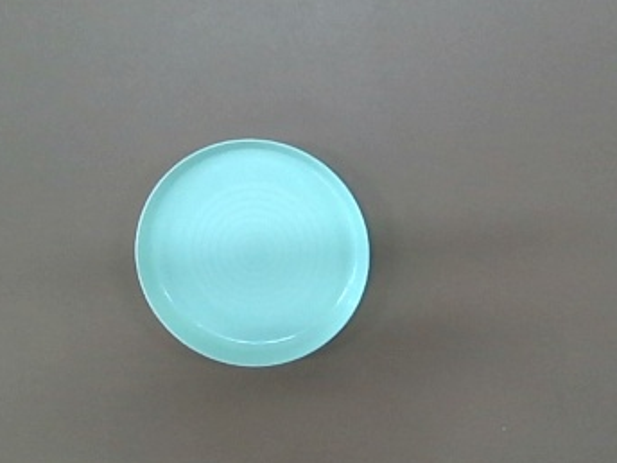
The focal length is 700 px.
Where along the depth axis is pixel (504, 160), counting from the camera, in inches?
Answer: 22 inches or so.
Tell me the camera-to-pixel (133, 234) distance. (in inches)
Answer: 22 inches from the camera.
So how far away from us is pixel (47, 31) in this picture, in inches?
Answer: Estimated at 21 inches.
